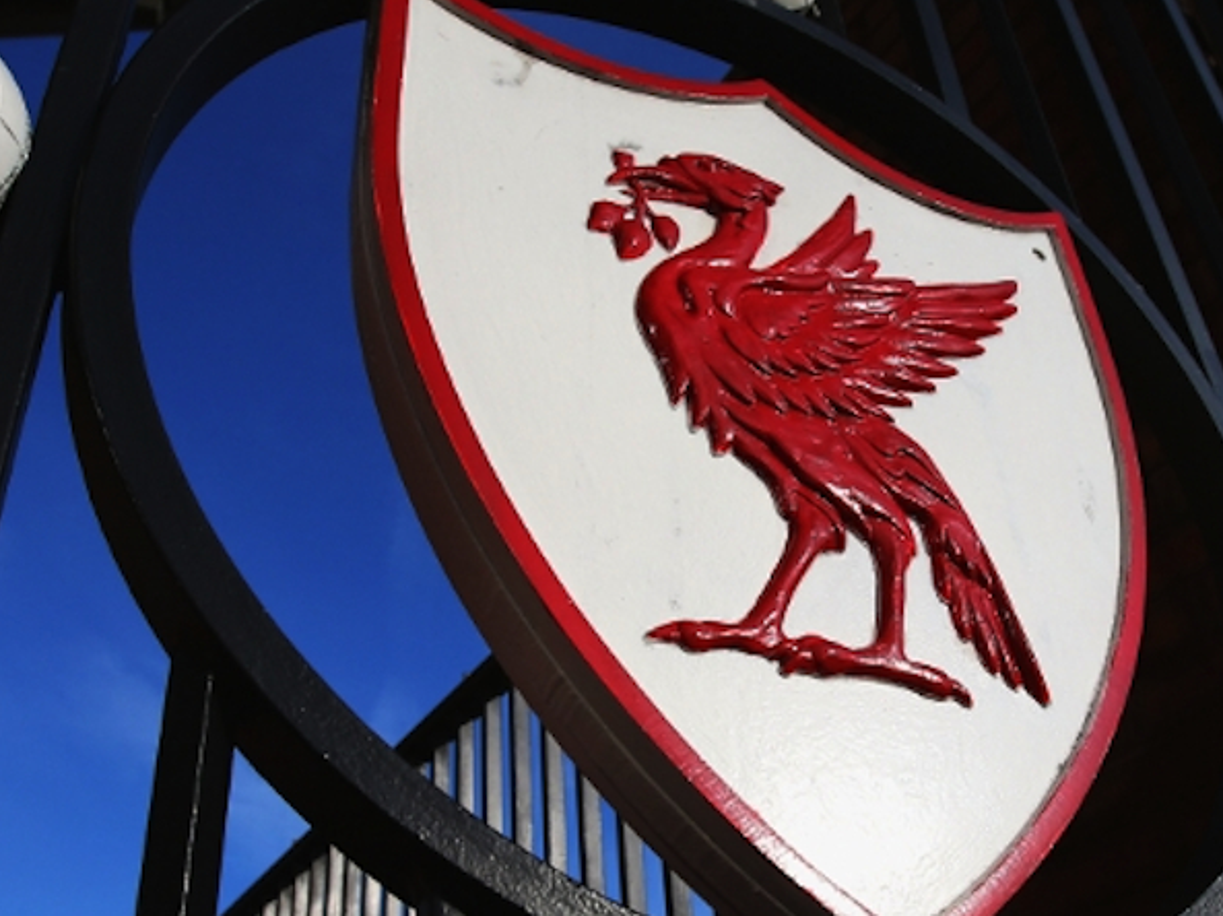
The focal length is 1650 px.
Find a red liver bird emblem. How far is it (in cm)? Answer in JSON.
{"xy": [817, 409], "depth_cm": 111.9}
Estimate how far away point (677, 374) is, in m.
1.051
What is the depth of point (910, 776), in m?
0.967
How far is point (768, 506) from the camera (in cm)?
103.1
